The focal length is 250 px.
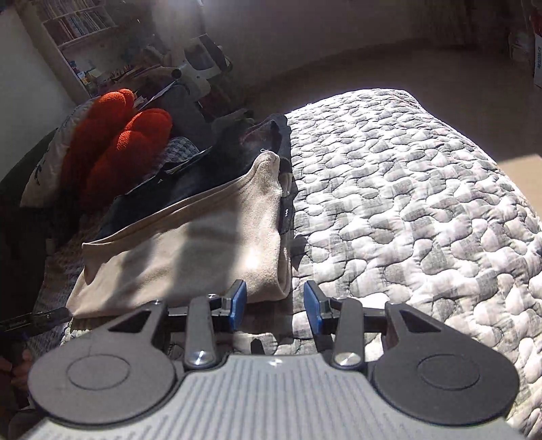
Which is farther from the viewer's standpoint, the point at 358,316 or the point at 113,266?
the point at 113,266

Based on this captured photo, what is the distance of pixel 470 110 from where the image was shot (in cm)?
78.1

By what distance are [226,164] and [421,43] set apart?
87.83 inches

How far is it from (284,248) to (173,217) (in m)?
0.17

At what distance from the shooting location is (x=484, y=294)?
0.352 feet

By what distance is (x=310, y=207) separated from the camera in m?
0.22

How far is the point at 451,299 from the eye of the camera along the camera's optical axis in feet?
0.39

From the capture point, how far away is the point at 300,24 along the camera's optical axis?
156.5 centimetres

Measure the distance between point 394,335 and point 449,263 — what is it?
102 mm

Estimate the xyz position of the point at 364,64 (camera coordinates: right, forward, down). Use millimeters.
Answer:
(692, 1553, -1220)

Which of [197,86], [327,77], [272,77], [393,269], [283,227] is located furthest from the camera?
[272,77]

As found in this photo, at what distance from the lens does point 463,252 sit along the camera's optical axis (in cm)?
13.0

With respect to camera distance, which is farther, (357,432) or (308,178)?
(308,178)

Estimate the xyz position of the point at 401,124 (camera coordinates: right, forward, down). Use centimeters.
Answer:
(14.6, 24.5, -11.5)

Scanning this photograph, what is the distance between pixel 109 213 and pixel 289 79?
2003mm

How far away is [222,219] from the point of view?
250mm

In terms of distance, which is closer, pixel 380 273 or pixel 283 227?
pixel 380 273

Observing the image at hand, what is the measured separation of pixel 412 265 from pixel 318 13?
2.18m

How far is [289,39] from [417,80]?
1143mm

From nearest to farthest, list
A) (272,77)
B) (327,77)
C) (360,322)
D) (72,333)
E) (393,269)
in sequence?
(360,322), (393,269), (72,333), (327,77), (272,77)

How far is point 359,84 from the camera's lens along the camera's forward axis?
52.70 inches

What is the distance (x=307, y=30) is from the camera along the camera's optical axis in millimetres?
1595

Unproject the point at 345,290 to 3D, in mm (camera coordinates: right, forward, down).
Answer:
(47, 157, 44)
